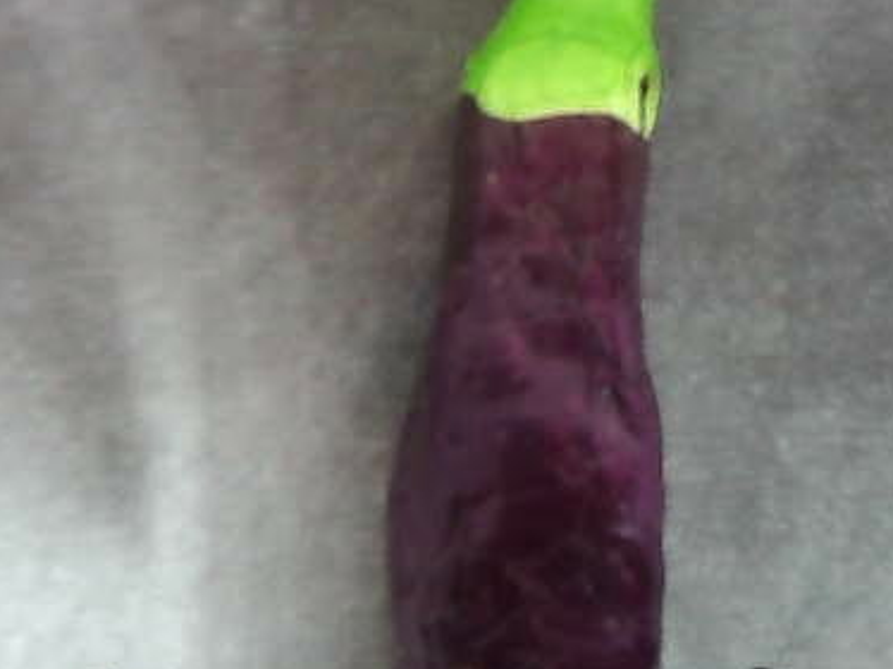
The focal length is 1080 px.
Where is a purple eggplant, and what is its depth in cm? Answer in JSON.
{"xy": [536, 634], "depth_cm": 12.2}
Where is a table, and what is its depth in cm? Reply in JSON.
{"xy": [5, 395], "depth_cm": 15.2}
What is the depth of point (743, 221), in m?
0.149
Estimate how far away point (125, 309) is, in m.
0.149
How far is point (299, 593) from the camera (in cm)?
16.4
